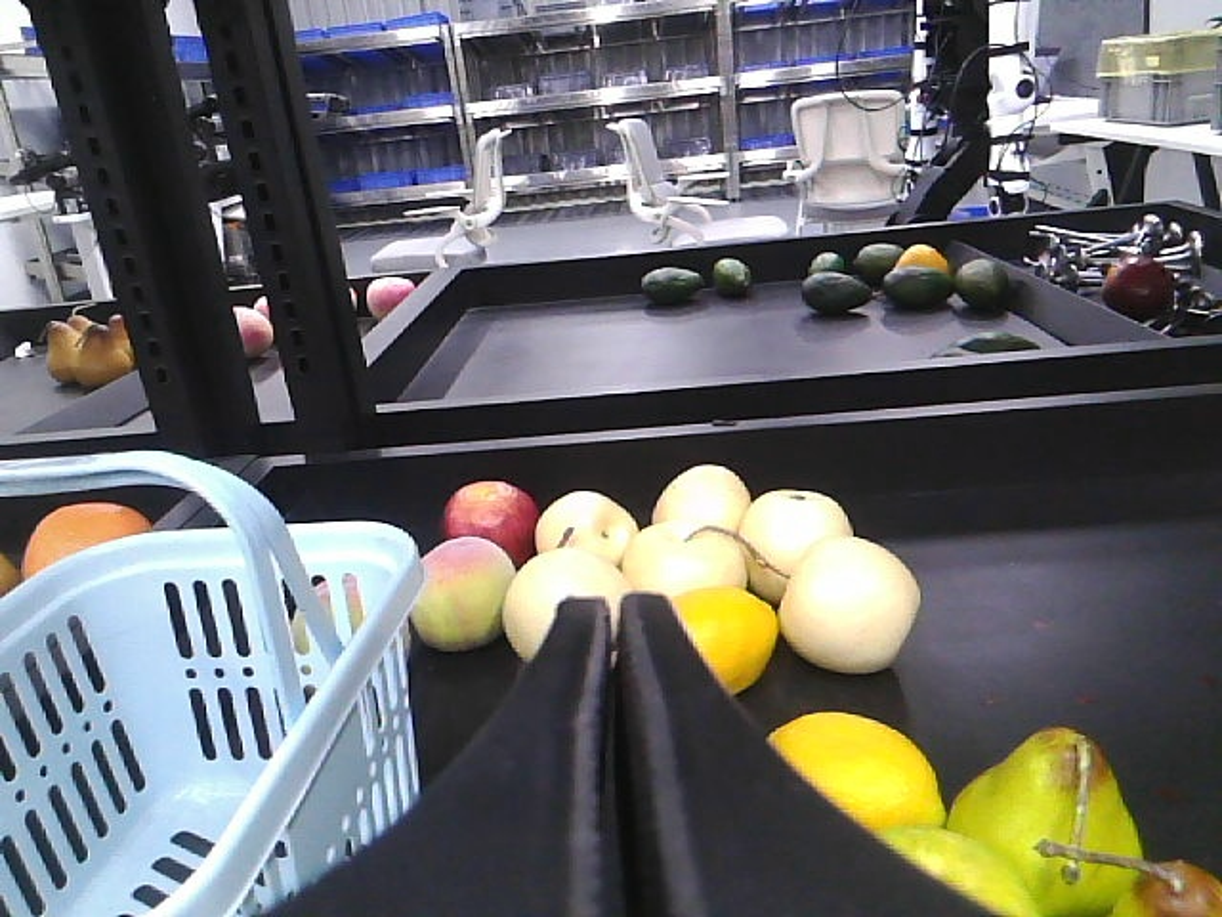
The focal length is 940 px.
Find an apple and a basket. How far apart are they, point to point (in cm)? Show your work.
Apple: at (558, 574), depth ≈ 58.6 cm
Basket: at (205, 749), depth ≈ 53.2 cm
Gap across the image ≈ 21.3 cm
Depth gap = 58.6 - 53.2 = 5.4 cm
Distance = √(gap across the image² + depth gap²) = √(21.3² + 5.4²) = 22.0 cm
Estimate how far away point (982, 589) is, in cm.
65.4
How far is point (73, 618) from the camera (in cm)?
48.5
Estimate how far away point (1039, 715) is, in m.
0.527
